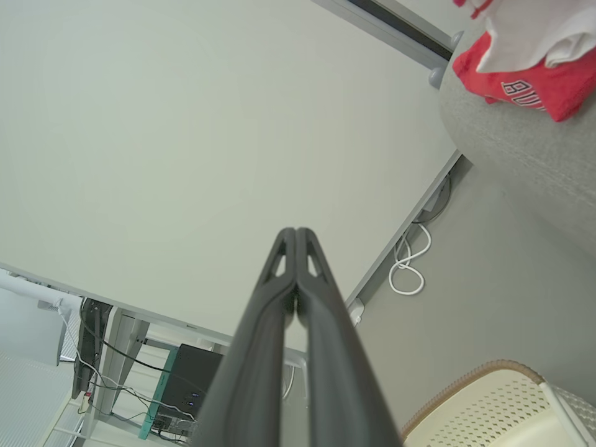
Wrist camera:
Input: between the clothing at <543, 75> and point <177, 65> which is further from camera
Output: Point <177, 65>
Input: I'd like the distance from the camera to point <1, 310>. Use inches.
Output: Around 42.5 inches
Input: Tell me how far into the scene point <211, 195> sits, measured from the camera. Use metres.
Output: Around 0.776 metres
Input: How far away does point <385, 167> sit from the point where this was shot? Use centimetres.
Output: Around 75.2 centimetres
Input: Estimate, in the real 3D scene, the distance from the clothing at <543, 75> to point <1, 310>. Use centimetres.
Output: Around 159.6 centimetres
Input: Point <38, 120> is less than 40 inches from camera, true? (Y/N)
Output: Y
